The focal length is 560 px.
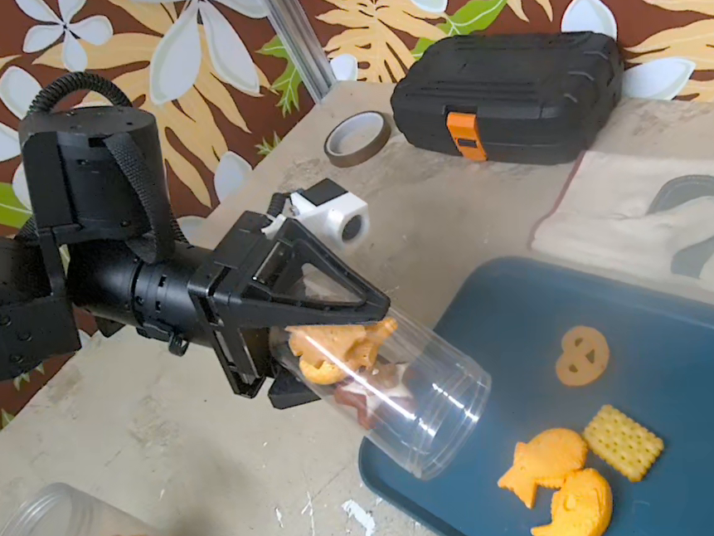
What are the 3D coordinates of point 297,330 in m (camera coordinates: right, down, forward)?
(-0.031, 0.033, 0.326)

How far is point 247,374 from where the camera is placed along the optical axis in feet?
1.15

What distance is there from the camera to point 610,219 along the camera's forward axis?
46.2 centimetres

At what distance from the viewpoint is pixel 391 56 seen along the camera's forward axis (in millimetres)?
818

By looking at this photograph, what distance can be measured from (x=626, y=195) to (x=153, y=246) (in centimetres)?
38.4

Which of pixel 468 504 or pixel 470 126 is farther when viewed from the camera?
pixel 470 126

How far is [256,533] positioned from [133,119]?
0.972 ft

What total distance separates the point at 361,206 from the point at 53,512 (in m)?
0.27

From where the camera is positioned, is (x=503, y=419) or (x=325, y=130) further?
(x=325, y=130)

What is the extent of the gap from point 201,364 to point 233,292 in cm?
33.5

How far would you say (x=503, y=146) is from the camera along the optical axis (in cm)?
57.1

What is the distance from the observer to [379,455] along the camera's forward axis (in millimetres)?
436

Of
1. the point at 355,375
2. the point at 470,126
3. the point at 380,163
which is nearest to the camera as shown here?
the point at 355,375

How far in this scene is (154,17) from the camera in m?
0.78

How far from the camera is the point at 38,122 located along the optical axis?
1.097 ft

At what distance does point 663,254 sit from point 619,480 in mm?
173

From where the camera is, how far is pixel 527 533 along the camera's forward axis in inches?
13.59

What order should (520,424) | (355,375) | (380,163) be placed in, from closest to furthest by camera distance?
(355,375), (520,424), (380,163)

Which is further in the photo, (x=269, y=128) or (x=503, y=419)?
(x=269, y=128)

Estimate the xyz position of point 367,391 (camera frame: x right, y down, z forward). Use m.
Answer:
(0.008, 0.061, 0.297)

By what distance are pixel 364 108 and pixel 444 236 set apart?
12.54 inches

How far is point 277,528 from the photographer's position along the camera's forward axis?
446mm

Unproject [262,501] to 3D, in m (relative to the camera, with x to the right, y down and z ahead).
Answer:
(-0.073, 0.177, 0.468)
